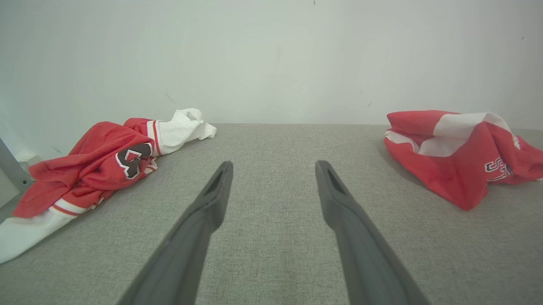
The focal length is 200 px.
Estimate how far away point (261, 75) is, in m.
0.56
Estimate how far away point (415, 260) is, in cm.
18.3
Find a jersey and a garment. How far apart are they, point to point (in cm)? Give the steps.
Jersey: at (97, 165), depth ≈ 24.4 cm
Garment: at (462, 152), depth ≈ 22.6 cm
Difference across the image ≈ 43.4 cm
Depth difference = 24.4 - 22.6 = 1.8 cm
Total distance = √(difference across the image² + depth difference²) = √(43.4² + 1.8²) = 43.4 cm
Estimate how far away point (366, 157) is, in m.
0.32
